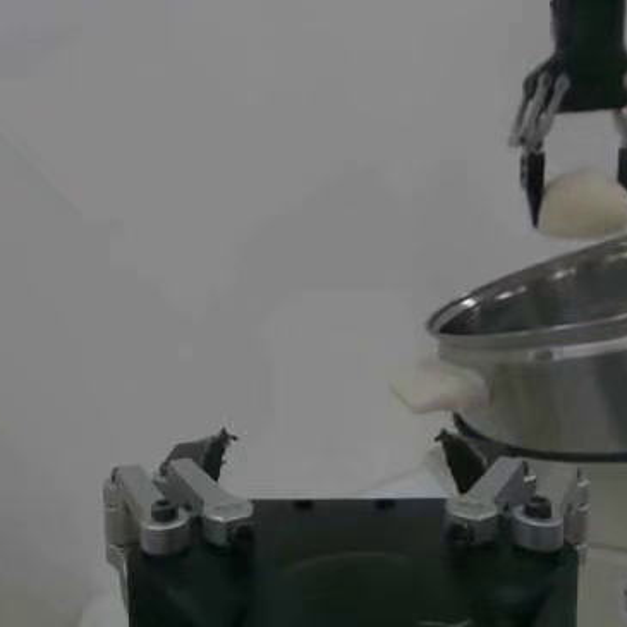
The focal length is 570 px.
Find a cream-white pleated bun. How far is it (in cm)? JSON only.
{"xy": [586, 200], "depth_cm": 40.6}
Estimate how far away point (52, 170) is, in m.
0.597
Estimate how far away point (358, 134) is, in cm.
65.2
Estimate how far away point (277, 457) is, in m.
0.683
